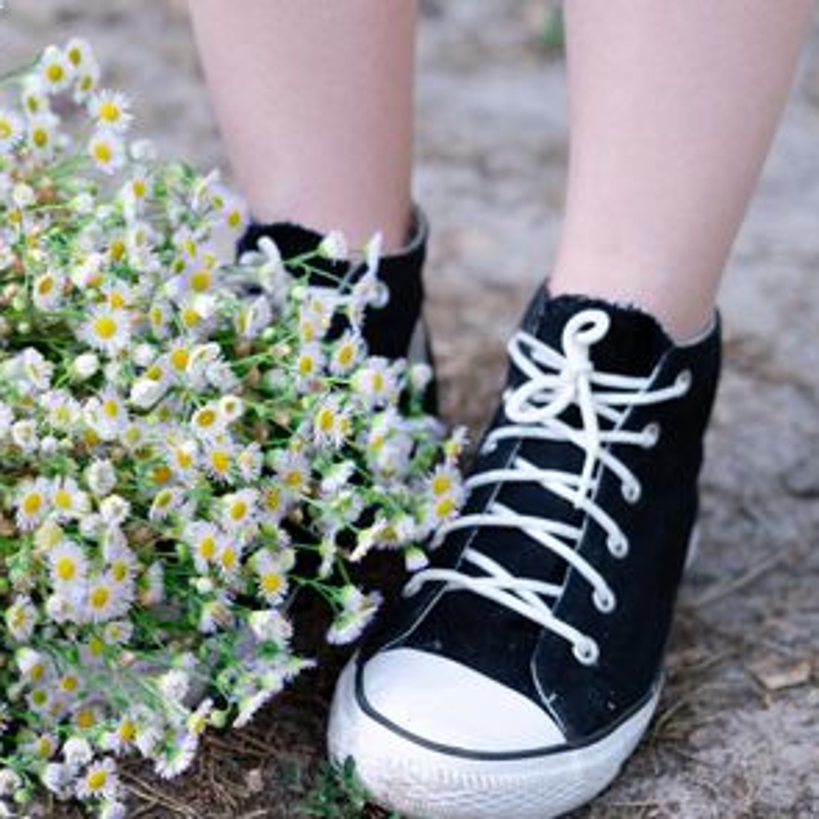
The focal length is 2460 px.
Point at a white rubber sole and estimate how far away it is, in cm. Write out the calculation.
Pixel: (473, 775)
Endpoints: (331, 756), (612, 781)
Apparent span = sqrt((612 - 331)^2 + (781 - 756)^2) = 282 px
Real span: about 8.7 cm
Depth = focal length * real span / apparent span = 2460 * 8.7 / 282 = 75.9 cm
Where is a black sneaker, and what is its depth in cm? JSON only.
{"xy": [542, 581], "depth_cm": 79.3}
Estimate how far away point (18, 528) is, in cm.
73.4
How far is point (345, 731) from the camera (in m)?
0.774
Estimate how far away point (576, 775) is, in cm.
77.4
